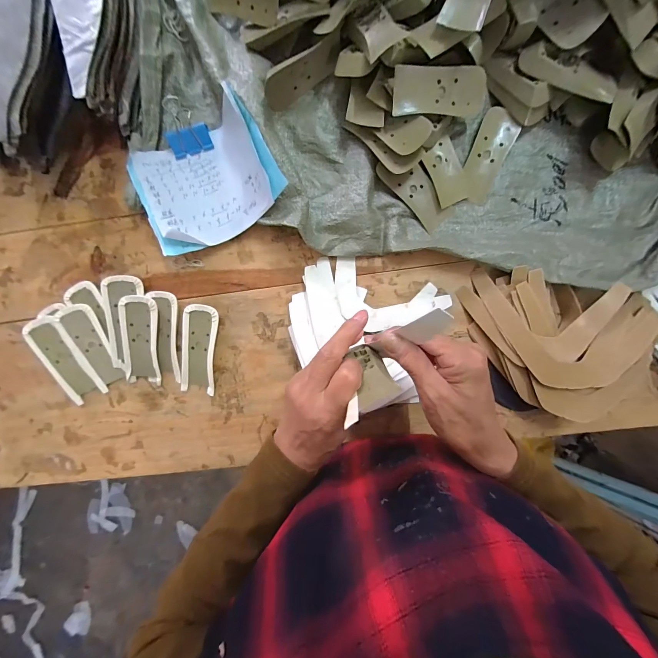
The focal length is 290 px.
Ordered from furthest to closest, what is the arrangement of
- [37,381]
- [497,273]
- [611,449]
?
[611,449], [37,381], [497,273]

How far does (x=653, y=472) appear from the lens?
861 mm

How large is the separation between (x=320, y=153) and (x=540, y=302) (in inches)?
12.74

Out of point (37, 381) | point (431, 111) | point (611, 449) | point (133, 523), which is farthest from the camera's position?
point (133, 523)

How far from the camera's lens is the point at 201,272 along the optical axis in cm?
39.2

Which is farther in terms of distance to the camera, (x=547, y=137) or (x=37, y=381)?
(x=37, y=381)

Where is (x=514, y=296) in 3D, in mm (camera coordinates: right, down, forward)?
(219, -38, 344)

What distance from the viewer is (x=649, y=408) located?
36.8cm

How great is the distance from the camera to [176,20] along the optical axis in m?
0.37

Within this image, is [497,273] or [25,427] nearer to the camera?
[497,273]

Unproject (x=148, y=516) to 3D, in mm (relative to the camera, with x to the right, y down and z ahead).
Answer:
(-728, 756, 1173)

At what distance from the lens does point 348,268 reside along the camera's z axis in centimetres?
37.8

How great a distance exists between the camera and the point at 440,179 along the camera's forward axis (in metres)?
0.35

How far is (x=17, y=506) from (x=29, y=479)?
123.6 cm

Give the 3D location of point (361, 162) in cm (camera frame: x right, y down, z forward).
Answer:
(4.0, -20.6, 36.1)

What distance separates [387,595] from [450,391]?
13.1cm

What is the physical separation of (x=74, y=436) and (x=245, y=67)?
52.8 centimetres

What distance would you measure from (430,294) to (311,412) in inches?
9.13

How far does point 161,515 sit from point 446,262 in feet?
4.63

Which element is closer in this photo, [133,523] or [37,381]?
[37,381]

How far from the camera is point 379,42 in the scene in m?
0.29

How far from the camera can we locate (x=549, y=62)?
31.2 cm

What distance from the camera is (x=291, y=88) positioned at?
35.7cm
